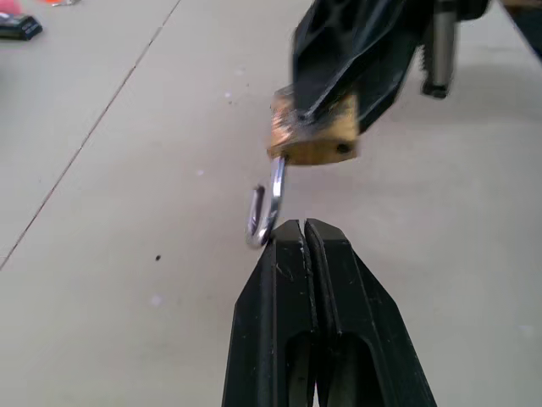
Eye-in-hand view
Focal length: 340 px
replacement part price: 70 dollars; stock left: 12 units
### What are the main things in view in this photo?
padlock, black grippers, pale tabletop

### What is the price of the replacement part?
70 dollars

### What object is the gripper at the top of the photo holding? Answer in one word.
Padlock

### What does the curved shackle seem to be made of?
It seems to be made of shiny, silver-coloured metal.

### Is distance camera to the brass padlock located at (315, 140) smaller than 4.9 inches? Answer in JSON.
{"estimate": true}

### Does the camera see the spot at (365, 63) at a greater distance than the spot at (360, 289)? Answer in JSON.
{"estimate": true}

